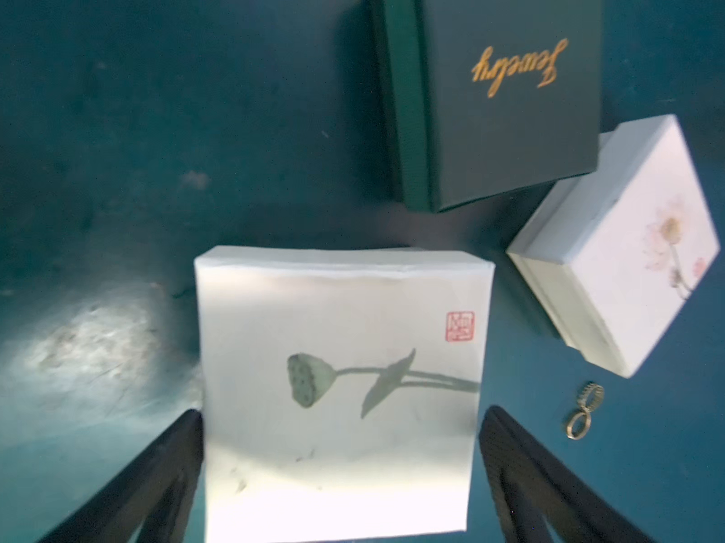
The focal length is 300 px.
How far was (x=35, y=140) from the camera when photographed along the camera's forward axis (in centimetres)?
8.5

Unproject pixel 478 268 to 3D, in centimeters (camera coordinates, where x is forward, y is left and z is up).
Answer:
(9.8, -3.5, 0.1)

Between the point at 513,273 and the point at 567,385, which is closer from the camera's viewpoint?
the point at 513,273

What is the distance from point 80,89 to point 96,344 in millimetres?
80

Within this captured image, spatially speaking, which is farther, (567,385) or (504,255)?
(567,385)

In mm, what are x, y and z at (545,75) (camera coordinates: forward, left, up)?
(121, -69, 70)

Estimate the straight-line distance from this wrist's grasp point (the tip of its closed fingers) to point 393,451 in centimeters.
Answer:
2.0

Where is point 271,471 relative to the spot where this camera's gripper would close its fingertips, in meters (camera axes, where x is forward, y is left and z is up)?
(-0.004, 0.020, -0.009)

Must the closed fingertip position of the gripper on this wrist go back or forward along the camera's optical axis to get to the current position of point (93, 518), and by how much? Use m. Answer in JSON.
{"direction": "back", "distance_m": 0.040}

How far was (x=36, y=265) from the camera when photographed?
0.090m

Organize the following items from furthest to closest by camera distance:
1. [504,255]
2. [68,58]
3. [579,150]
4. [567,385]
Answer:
[567,385] → [504,255] → [579,150] → [68,58]

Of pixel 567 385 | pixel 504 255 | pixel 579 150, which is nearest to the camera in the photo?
pixel 579 150

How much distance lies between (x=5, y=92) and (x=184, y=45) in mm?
54

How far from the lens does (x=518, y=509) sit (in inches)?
3.40

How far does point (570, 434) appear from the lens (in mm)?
228

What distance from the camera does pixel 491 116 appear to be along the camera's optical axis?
0.374 feet

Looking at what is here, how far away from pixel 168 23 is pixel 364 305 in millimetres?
109

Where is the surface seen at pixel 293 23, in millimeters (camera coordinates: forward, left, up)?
(111, 26, 88)

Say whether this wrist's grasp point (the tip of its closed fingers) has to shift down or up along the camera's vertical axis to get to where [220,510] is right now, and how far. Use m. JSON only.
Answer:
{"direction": "down", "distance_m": 0.019}

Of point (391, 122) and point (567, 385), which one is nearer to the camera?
point (391, 122)

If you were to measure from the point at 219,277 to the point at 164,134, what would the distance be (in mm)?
58

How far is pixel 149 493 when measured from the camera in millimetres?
68

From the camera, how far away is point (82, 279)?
9.6 centimetres

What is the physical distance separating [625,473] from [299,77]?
1.169 feet

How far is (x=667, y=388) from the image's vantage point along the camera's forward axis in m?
0.273

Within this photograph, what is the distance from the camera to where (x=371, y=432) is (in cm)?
9.9

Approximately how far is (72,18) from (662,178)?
0.815 feet
